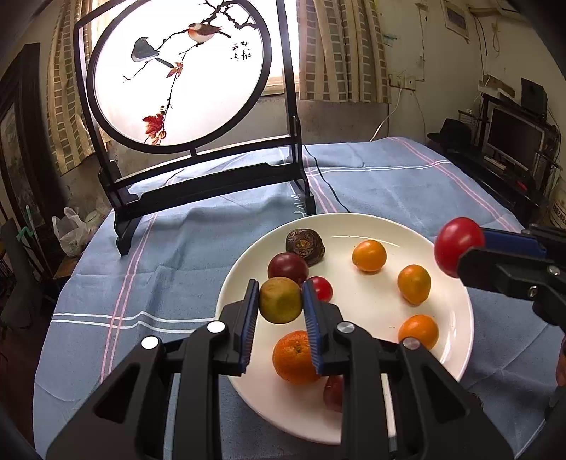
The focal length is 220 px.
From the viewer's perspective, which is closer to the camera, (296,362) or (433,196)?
(296,362)

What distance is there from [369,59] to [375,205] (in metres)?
0.786

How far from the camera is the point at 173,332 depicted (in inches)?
7.94

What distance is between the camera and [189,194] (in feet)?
1.173

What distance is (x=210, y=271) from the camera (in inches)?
10.74

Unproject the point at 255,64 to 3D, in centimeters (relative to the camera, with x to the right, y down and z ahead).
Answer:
(-3.7, -26.1, 26.1)

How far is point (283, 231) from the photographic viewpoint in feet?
0.864

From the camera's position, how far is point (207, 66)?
24.3 cm

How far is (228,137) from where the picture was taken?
3.134ft

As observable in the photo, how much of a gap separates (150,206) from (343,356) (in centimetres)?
40.2

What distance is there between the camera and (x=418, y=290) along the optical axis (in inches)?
7.05

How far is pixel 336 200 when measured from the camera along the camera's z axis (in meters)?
0.367

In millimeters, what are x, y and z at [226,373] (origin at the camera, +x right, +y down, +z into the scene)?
(-19, 50, 65)

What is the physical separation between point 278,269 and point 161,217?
0.287m

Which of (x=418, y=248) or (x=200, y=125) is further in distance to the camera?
(x=200, y=125)

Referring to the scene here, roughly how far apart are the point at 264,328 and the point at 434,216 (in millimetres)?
329

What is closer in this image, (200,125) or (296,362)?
(296,362)

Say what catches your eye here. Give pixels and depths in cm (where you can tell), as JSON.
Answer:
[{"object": "blue cloth", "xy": [159, 276], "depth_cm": 25.4}, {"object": "yellow-green fruit", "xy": [279, 300], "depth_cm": 11.2}, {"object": "dark plum", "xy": [287, 265], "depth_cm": 21.1}, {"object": "small red tomato", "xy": [321, 288]}, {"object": "monitor", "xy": [512, 134]}, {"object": "black cable", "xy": [332, 191]}]
